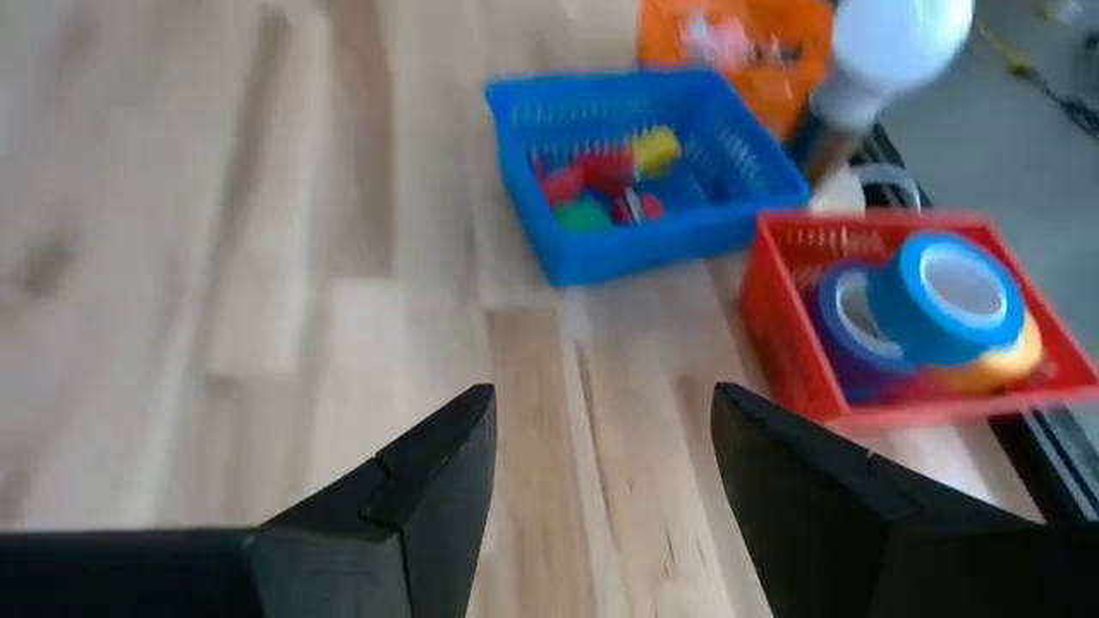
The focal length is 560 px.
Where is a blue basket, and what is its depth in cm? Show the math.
Position in the image: (567, 114)
Edges: (629, 73), (674, 262)
Size in the image = √((674 - 629)² + (262 - 73)²) = 194 px
Actual size ≈ 11.7 cm
Depth = focal length · actual size / size in the image = 560 · 11.7 / 194 = 33.8 cm
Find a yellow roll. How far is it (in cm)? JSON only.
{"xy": [1005, 363], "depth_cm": 26.6}
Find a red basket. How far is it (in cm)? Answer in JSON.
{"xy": [802, 242], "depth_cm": 30.2}
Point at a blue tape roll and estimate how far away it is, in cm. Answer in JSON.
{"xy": [948, 308], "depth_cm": 24.4}
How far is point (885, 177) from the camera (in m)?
0.38
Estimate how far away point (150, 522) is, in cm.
20.7
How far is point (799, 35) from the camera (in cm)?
44.7
